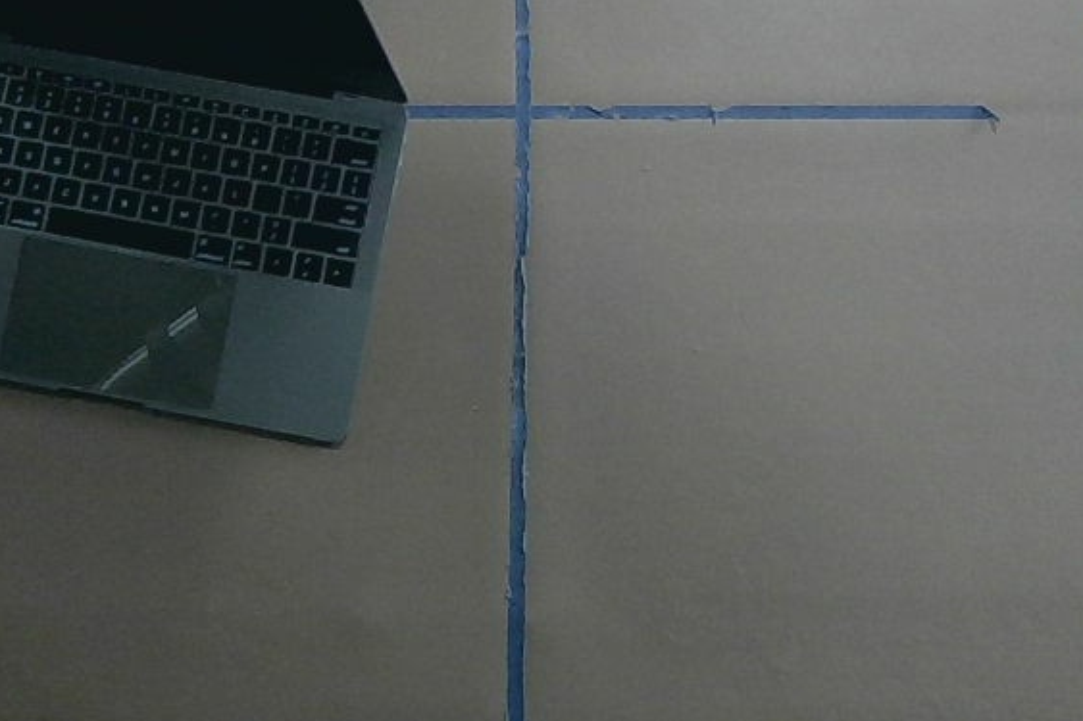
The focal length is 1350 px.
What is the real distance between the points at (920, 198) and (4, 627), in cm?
62.1
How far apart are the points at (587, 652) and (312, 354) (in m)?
0.241
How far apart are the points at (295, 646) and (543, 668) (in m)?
0.143
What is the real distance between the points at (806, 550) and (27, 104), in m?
0.552
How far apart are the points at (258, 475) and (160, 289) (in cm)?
13.0
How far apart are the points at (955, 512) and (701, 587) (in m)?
0.159
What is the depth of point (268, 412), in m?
0.816
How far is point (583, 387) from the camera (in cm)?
82.8
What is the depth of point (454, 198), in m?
0.875
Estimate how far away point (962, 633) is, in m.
0.785
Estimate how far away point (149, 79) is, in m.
0.842
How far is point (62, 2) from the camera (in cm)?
85.3
